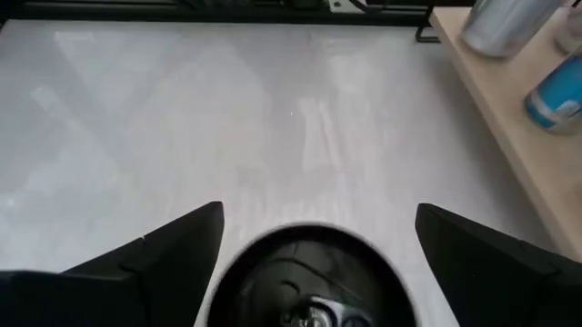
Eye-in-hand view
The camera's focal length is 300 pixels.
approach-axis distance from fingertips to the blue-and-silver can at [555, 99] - 15.9 centimetres.
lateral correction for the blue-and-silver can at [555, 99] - Right.
